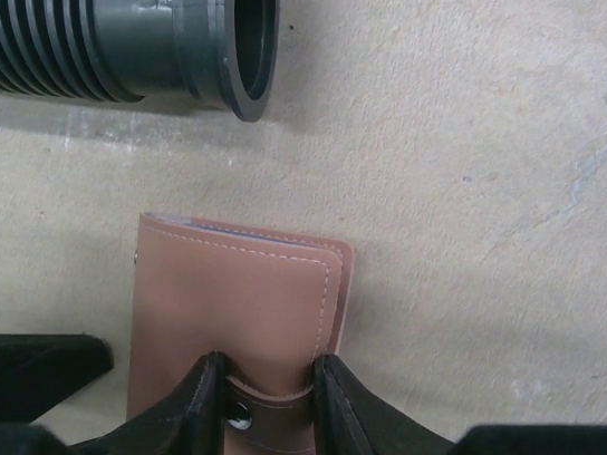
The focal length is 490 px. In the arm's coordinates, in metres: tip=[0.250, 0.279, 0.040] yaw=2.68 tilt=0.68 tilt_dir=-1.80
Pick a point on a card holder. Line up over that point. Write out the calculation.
Card holder: at (243, 298)
Where the gripper would land: (272, 351)
Error right in the image ≈ -0.009 m
Error up in the image ≈ 0.017 m
Image right, in the arm's axes = (cos(yaw), sin(yaw)) = (cos(2.68), sin(2.68)) = (-0.895, 0.445)
Image up, in the arm's axes = (-sin(yaw), cos(yaw)) = (-0.445, -0.895)
Move = error right × image right + error up × image up = -0.009 × (-0.895, 0.445) + 0.017 × (-0.445, -0.895) = (0.000, -0.019) m
Goal = tip + move = (0.250, 0.279) + (0.000, -0.019) = (0.250, 0.260) m
Distance to move = √(0.000² + (-0.019)²) = 0.019 m
Lined up before the move (within 0.02 m)? 0.019 < 0.02, so yes
